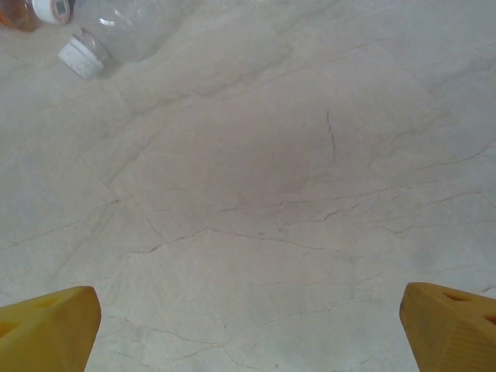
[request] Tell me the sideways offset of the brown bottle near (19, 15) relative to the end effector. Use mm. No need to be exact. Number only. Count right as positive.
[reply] -220
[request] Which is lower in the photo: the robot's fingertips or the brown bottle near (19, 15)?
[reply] the robot's fingertips
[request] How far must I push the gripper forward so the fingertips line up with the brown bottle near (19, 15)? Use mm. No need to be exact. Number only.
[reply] 267
